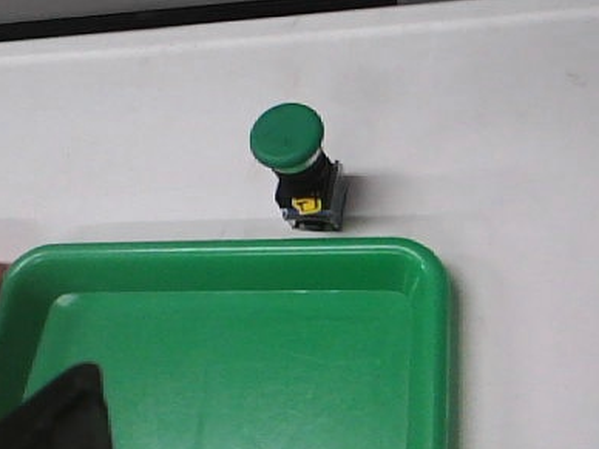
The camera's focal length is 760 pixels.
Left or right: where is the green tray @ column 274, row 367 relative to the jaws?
Left.

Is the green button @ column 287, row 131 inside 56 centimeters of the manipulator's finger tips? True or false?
True.

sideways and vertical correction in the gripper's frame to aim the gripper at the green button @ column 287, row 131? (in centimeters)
Left: 3.6 centimeters, then down: 2.8 centimeters.

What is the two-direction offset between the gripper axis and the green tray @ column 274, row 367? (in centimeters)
Left: 4.5 centimeters, then down: 14.9 centimeters.

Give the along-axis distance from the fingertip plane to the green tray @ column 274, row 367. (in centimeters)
24.3 centimeters.

